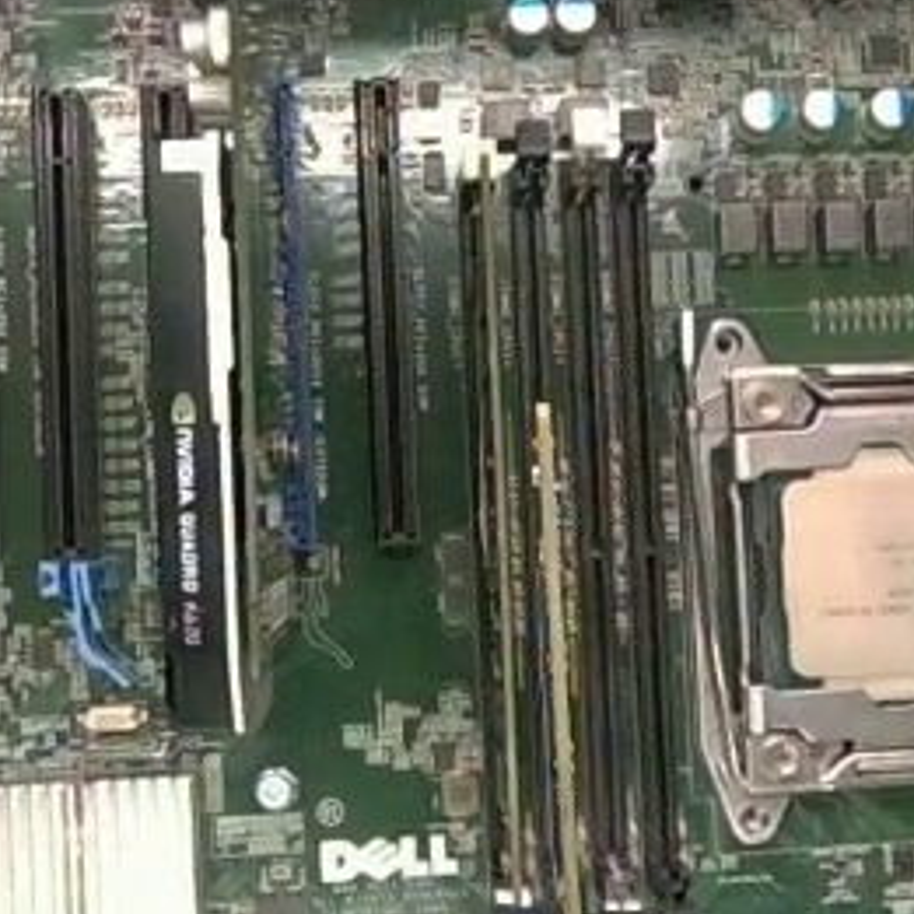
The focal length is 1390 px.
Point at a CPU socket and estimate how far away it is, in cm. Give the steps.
Location: (884, 579)
Endpoints: (868, 365), (898, 781)
Span in pixels = sqrt((898 - 868)^2 + (781 - 365)^2) = 417 px
Physical span ≈ 8.2 cm
Distance = focal length * physical span / span in pixels = 1390 * 8.2 / 417 = 27.3 cm
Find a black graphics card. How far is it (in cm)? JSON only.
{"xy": [201, 425], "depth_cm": 20.1}
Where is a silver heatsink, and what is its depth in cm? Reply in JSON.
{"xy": [82, 894], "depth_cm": 25.6}
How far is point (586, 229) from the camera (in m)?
0.272
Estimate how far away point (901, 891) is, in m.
0.274
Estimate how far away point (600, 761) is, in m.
0.269
